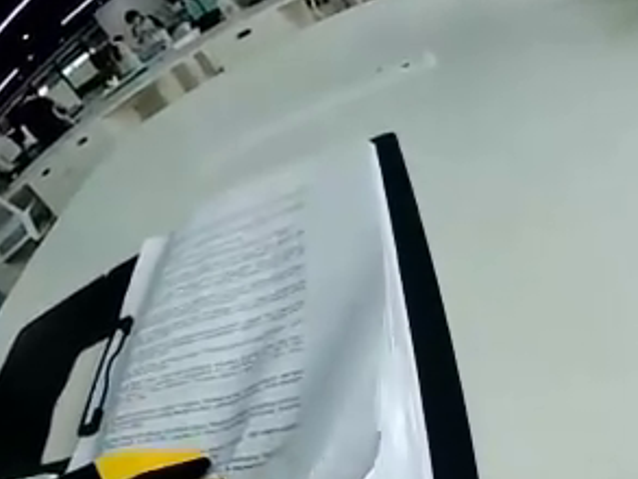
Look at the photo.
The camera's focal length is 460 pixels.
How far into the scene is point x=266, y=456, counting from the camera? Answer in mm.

164 mm

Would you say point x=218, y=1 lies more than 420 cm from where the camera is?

No

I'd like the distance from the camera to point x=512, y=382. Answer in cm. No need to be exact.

15 cm

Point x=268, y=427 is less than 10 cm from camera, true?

No

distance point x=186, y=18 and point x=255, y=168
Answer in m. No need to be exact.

5.79 m

